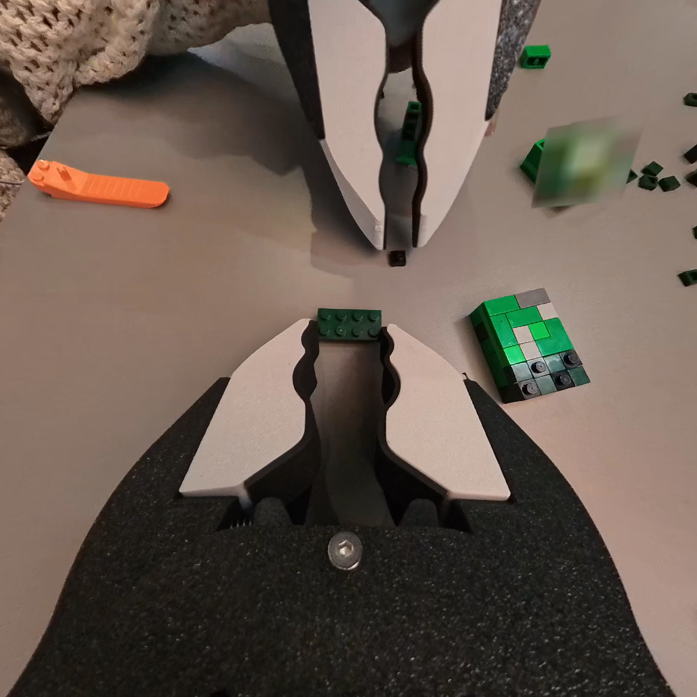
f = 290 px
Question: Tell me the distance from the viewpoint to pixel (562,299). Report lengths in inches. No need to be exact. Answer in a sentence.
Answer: The range from the camera to pixel (562,299) is 6 in.

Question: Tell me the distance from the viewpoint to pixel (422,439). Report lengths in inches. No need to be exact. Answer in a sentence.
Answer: The range from the camera to pixel (422,439) is 3 in.

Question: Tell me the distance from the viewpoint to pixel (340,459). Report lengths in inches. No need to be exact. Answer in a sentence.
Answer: The range from the camera to pixel (340,459) is 5 in.

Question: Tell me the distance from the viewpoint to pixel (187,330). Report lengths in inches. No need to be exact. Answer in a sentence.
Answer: The range from the camera to pixel (187,330) is 6 in.

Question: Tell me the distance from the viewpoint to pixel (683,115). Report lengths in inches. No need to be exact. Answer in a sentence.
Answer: The range from the camera to pixel (683,115) is 8 in.

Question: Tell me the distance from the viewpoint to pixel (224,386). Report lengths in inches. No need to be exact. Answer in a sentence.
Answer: The range from the camera to pixel (224,386) is 4 in.

